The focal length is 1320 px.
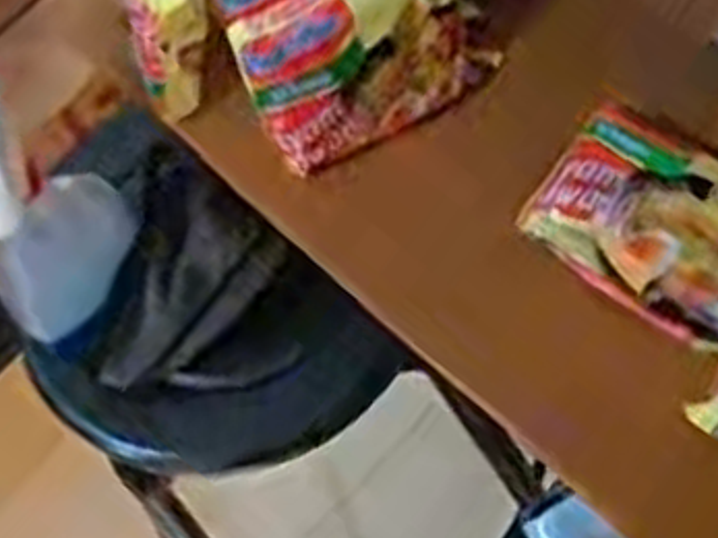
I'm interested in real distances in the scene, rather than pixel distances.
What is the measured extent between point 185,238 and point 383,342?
13.5cm

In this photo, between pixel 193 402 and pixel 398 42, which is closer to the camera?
pixel 398 42

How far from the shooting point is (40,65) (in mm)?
1379

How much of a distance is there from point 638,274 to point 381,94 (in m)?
0.17

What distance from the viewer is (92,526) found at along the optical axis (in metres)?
1.63

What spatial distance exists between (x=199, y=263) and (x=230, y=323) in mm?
41

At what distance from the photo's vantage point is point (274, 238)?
801 mm

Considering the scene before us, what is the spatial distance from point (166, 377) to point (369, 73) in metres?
0.24

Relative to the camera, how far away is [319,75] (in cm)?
68.4

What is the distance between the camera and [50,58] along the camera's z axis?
1383 mm

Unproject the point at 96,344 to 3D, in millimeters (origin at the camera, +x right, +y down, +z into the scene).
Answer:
(-153, 43, 819)

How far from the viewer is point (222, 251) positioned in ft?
2.64

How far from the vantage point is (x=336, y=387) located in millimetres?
825

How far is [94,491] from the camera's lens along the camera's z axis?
5.374 ft

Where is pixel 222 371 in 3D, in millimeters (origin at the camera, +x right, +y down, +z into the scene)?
(-80, 60, 823)

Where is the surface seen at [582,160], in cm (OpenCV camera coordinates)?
(11.4, -5.5, 66.3)

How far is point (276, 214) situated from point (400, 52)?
0.439ft

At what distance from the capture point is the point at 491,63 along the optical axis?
723 millimetres

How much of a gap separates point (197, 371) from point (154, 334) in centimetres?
3.4
